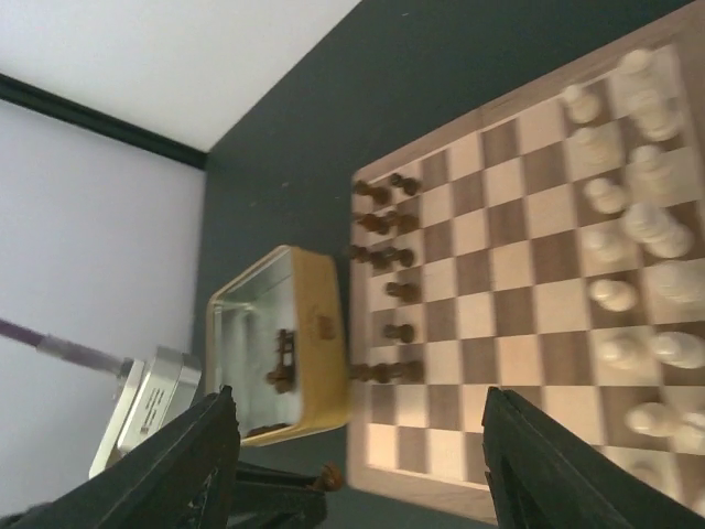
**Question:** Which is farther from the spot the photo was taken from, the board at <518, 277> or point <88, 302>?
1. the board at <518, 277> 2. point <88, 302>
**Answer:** 2.

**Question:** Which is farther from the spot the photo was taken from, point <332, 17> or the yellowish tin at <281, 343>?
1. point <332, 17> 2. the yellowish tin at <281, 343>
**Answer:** 1.

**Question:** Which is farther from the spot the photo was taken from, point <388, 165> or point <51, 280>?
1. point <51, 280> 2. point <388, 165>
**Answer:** 1.

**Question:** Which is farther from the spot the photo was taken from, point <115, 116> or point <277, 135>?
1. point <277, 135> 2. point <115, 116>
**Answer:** 2.

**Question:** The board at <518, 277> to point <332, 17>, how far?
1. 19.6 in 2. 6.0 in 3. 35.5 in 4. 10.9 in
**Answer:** 1.

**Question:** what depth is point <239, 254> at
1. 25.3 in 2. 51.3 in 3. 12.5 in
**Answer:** 1.

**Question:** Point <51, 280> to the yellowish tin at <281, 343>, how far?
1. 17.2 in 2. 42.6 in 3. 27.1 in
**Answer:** 1.

